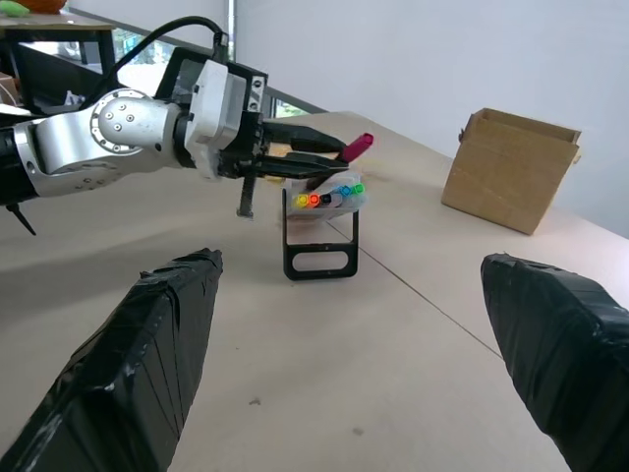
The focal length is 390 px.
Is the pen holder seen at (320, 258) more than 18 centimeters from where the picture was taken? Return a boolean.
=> True
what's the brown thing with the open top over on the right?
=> it's a cardboard box.
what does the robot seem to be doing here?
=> putting markers in a holder
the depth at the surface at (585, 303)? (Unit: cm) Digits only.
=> 6.7
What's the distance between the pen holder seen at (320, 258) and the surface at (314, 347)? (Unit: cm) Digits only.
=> 11.5
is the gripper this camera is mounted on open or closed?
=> open
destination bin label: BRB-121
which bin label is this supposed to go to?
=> BRB-121
